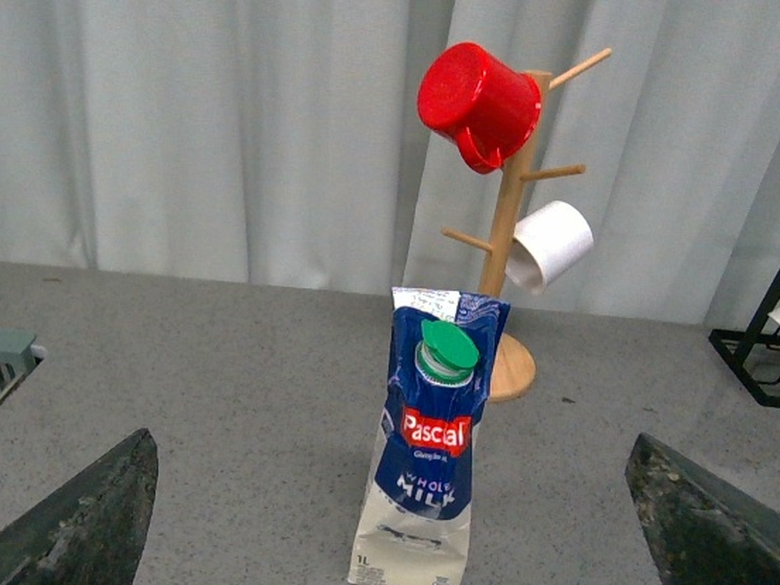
Compute the distance between the fingertips and the milk. Measure in cm. Return JSON.
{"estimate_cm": 18.6}

